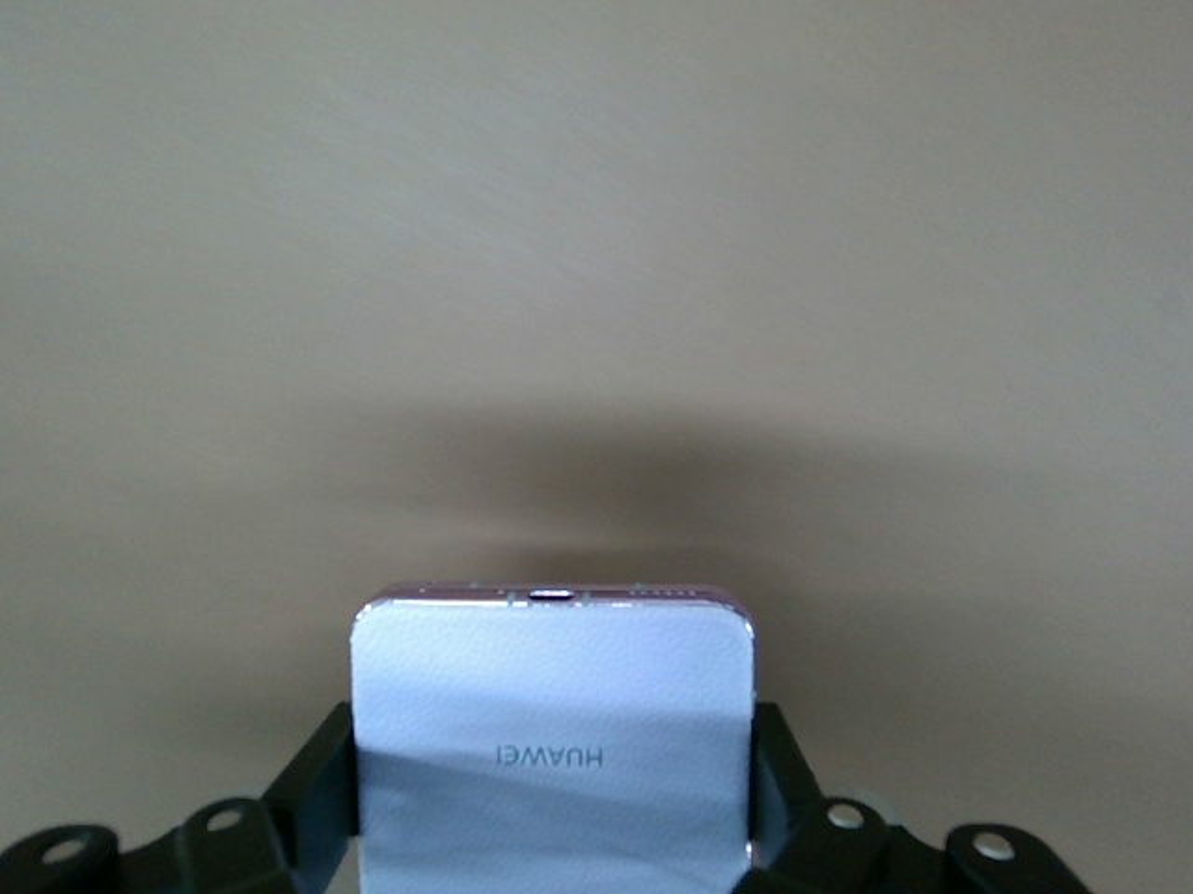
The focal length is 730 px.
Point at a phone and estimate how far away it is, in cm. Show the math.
Position in the image: (552, 734)
Endpoints: (356, 738), (750, 738)
Size in the image = 750 − 356 = 394 px
True size ≈ 7.1 cm
Depth = focal length × true size ÷ size in the image = 730 × 7.1 ÷ 394 = 13.2 cm
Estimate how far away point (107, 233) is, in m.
0.207
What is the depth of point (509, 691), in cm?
12.9
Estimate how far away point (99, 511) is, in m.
0.222
